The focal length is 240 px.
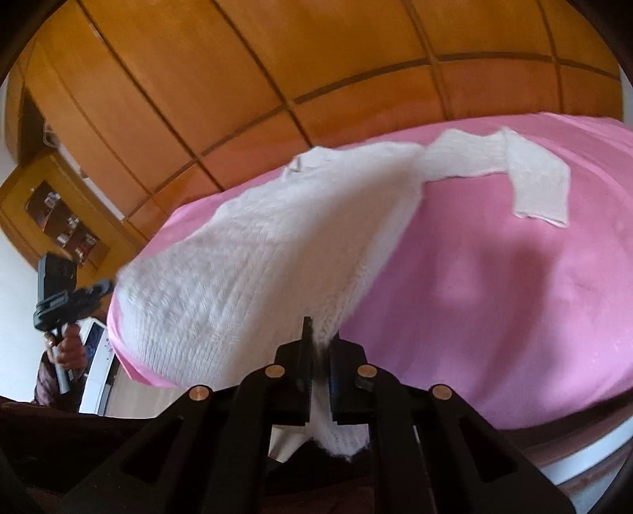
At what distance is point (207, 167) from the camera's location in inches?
27.16

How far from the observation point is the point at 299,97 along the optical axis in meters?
0.481

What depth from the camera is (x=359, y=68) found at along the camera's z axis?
1.297ft

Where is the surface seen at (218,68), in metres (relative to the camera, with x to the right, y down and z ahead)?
(-0.240, -0.475, 0.424)

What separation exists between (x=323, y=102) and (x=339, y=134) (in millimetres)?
91

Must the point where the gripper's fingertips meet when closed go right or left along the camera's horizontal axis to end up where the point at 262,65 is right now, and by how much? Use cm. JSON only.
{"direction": "left", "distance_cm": 12.3}

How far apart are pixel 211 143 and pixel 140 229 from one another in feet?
2.572

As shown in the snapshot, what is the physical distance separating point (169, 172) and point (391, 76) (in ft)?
2.515

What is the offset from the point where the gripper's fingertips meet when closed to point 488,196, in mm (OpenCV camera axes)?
(224, -119, 120)

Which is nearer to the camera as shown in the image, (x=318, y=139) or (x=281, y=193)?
(x=281, y=193)

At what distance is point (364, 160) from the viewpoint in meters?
0.403

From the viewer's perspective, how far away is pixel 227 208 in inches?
21.33

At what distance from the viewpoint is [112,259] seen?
1.374m

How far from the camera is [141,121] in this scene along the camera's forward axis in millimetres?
549

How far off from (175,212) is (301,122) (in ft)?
2.049

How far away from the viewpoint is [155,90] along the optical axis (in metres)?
0.463

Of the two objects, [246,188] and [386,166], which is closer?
[386,166]

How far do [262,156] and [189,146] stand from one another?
25.1cm

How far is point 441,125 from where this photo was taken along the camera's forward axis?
0.422 meters

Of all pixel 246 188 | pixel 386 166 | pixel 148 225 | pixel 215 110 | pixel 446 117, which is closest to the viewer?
pixel 386 166

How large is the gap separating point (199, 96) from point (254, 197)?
354 mm

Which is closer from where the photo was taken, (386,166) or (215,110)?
(386,166)

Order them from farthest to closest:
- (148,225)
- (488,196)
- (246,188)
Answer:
1. (148,225)
2. (246,188)
3. (488,196)

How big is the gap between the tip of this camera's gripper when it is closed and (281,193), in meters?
0.374

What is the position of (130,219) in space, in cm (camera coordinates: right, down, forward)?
(-97.0, -21.1, 99.1)

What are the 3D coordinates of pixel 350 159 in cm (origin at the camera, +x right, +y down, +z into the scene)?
(6.6, -18.8, 42.5)
